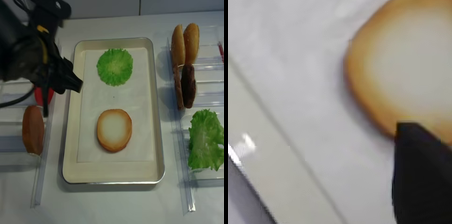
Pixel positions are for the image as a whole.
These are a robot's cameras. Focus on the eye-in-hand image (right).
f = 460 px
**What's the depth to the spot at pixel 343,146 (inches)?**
11.6 in

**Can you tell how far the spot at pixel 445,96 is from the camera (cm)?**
28.0 cm

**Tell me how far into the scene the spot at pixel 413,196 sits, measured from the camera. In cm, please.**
10.9 cm

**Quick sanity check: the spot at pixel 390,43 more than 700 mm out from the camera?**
no

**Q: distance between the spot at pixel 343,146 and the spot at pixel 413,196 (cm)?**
18.6 cm

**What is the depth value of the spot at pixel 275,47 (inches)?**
11.9 in

